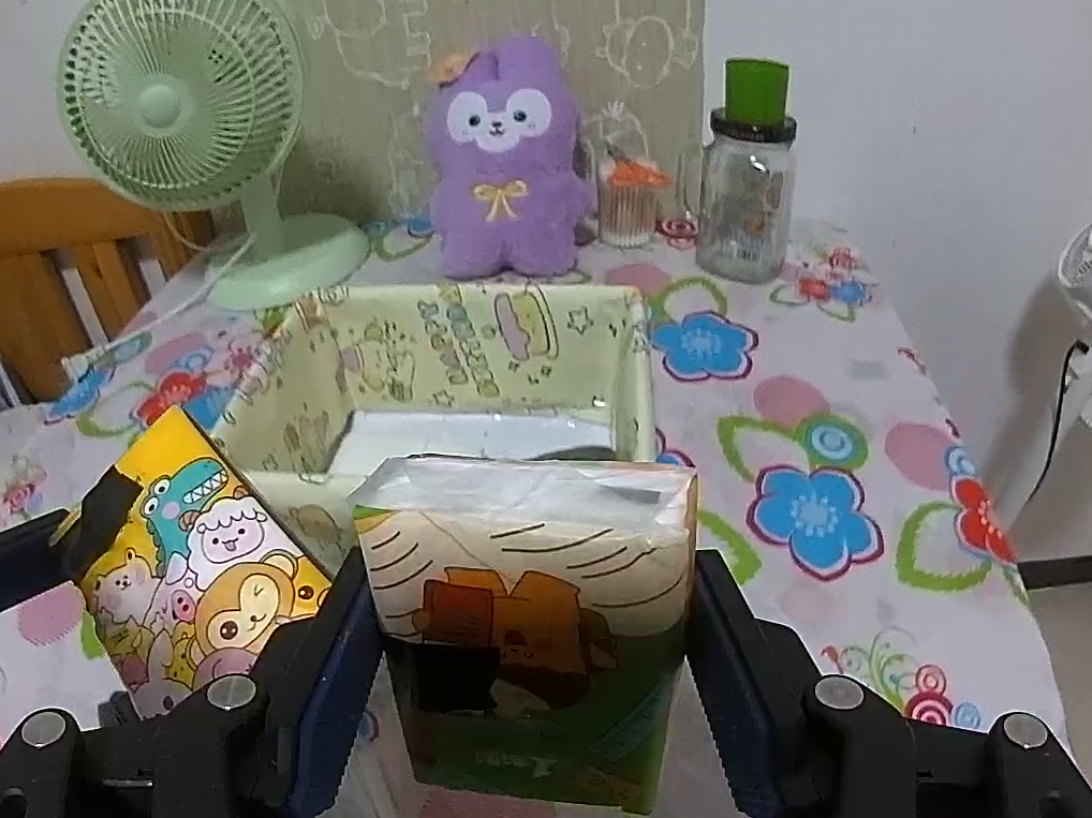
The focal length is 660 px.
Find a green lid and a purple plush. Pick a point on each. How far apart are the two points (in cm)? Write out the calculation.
Green lid: at (755, 85), depth ≈ 44.8 cm
Purple plush: at (512, 196), depth ≈ 53.0 cm
Offset across the image ≈ 20.2 cm
Depth offset = 53.0 − 44.8 = 8.2 cm
Total distance = √(offset across the image² + depth offset²) = √(20.2² + 8.2²) = 21.8 cm
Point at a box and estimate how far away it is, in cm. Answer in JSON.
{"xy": [499, 352], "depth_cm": 37.8}
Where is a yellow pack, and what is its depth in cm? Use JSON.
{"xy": [202, 574], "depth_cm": 11.7}
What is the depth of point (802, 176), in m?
0.612
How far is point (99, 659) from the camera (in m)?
0.283
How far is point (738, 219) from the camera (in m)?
0.507
